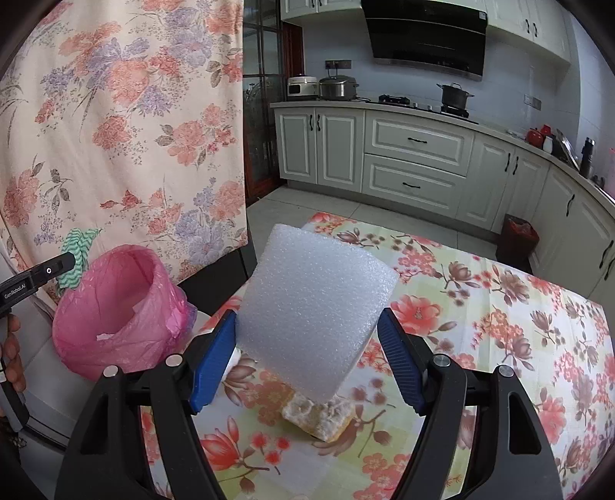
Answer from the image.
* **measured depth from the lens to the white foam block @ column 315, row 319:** 10 cm
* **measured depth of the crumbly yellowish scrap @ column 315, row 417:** 19 cm
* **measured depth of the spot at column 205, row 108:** 48 cm
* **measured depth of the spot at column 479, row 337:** 25 cm
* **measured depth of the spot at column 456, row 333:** 27 cm
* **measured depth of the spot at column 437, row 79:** 130 cm
